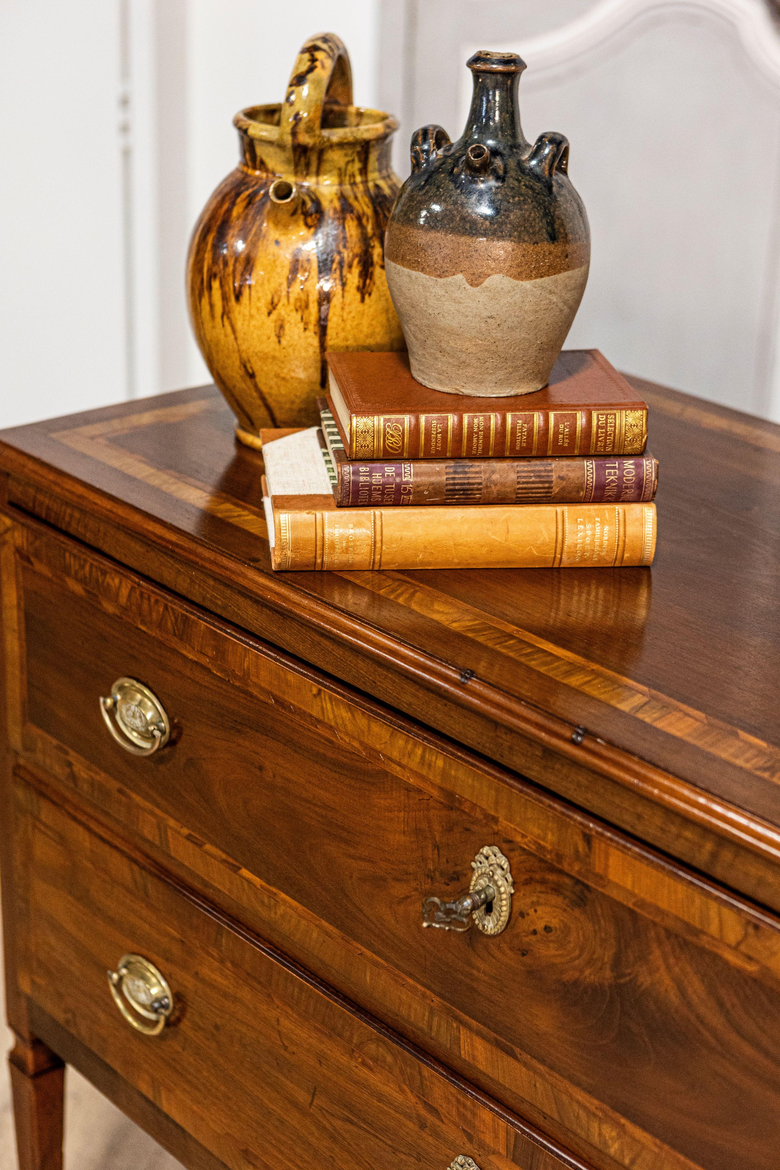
The estimate for the length of the tan leather book at 434,529 is two hundred forty-two millimetres.
The stack of books sits one thousand one hundred twenty-six millimetres from the camera.
The physical width of the burgundy book spine comes out to twenty-six millimetres.
The vector from the burgundy book spine at 496,481 to the tan leather book at 434,529 has a length of forty-nine millimetres.
Tip to tip, the burgundy book spine measures about one hundred ninety-seven millimetres.
The burgundy book spine is at a depth of one thousand one hundred twenty-seven millimetres.
